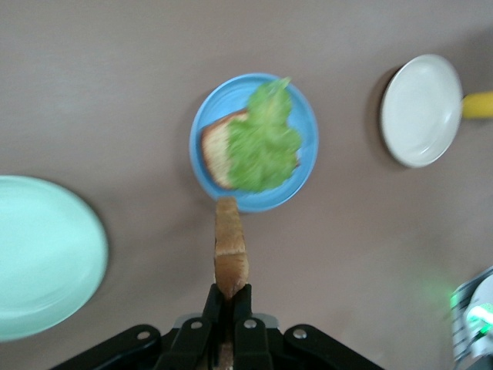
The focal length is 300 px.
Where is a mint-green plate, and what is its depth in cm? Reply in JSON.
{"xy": [54, 244], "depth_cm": 37.9}
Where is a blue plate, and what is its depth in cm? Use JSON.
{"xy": [229, 96], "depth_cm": 42.1}
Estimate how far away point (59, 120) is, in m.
0.362
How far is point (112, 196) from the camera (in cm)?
39.9
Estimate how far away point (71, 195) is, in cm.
37.1
